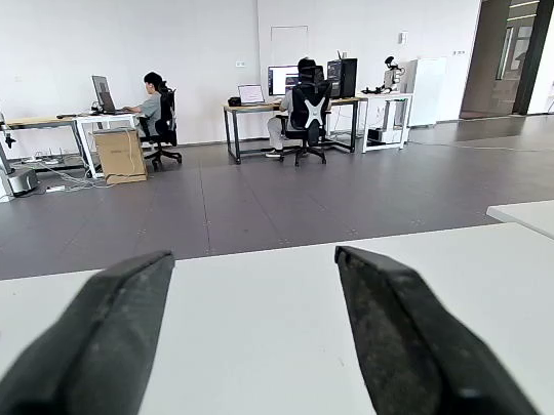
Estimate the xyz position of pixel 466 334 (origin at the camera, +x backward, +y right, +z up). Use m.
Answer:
(-0.060, 0.036, -0.024)

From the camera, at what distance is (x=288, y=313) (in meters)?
0.293

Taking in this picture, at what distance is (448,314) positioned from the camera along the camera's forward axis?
63 mm

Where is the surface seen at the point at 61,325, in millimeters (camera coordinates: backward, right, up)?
(-56, -40, -22)

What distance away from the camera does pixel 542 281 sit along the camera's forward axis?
0.339 m

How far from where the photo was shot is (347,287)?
3.62 inches

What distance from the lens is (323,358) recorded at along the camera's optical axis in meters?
0.247

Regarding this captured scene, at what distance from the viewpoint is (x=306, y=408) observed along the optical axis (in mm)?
210

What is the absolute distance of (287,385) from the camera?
0.737 ft

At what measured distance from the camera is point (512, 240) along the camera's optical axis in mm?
420

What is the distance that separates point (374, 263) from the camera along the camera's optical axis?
7.7 cm

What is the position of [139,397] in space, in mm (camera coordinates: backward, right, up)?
(-72, -33, -46)
